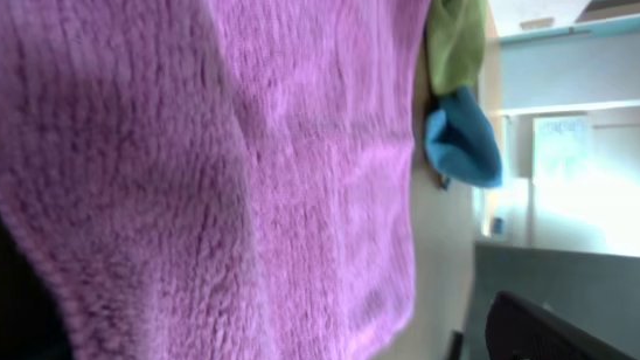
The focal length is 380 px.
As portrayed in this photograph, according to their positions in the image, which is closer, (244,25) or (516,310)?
(516,310)

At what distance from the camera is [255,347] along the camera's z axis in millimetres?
134

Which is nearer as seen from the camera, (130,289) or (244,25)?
(130,289)

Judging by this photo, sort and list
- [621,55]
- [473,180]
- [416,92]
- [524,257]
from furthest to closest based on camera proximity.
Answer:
1. [524,257]
2. [621,55]
3. [473,180]
4. [416,92]

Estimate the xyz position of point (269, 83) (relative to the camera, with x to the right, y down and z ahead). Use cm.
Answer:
(-2.0, -3.8, 15.1)

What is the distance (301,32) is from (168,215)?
4.21 inches

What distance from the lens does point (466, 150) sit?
0.416 metres

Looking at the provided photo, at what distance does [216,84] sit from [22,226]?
6.3 centimetres

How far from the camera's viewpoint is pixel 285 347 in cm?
16.2

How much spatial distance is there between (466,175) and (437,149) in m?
0.042

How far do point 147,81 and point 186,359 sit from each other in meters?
0.079

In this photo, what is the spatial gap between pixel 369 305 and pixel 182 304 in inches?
6.24

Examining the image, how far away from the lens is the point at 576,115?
3.141 meters

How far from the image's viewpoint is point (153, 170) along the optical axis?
100 millimetres

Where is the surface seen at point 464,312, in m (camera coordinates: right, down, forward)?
(0.287, 0.265, 0.766)

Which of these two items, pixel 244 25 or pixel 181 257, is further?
pixel 244 25

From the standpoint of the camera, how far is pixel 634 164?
9.774ft

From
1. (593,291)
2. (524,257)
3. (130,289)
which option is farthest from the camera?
(524,257)

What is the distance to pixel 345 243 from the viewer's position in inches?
8.38

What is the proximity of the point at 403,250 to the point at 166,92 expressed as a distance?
0.239 metres

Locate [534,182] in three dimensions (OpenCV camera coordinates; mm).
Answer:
(1852, 25, 3315)

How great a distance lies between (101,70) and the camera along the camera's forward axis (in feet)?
0.285

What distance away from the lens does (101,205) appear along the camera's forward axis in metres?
0.090
